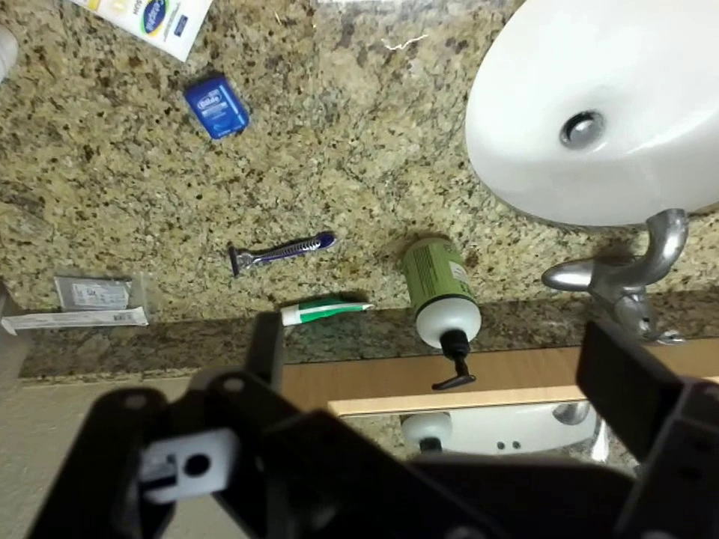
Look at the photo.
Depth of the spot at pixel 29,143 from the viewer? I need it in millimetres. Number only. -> 519
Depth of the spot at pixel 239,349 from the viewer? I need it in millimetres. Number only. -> 699
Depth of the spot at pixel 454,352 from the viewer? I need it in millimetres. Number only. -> 569
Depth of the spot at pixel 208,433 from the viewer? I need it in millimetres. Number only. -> 110
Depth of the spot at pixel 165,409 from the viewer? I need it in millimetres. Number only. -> 107
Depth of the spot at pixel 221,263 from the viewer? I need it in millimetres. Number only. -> 650
